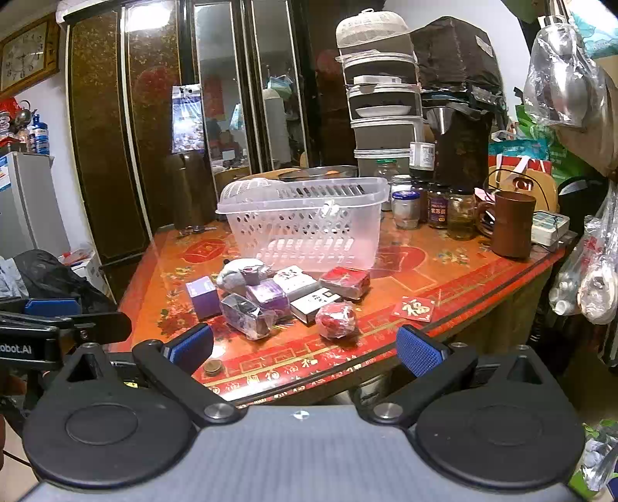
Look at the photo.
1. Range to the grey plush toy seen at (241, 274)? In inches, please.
15.3 inches
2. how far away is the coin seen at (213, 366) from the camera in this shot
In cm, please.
29.0 centimetres
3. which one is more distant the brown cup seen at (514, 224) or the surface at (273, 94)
the surface at (273, 94)
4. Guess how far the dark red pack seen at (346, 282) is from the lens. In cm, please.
38.8 centimetres
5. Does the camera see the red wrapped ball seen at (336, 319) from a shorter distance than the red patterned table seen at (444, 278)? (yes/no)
yes
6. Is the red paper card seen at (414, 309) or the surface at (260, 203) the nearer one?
the red paper card seen at (414, 309)
